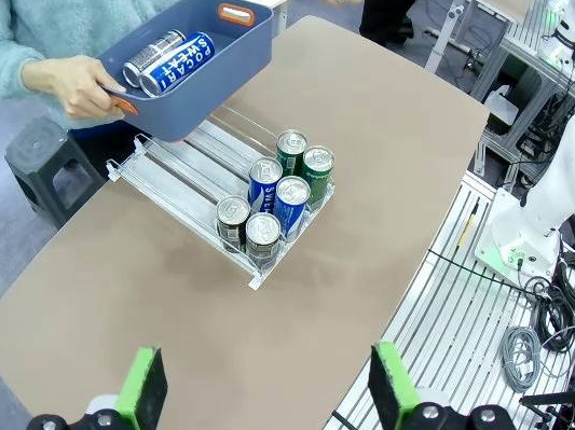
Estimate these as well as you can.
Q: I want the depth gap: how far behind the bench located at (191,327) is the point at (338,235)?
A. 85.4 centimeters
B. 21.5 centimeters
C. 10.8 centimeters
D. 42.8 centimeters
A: C.
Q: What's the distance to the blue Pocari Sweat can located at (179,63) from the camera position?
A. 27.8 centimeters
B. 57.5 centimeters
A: B.
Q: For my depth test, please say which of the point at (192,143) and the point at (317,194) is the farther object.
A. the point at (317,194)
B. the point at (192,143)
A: B.
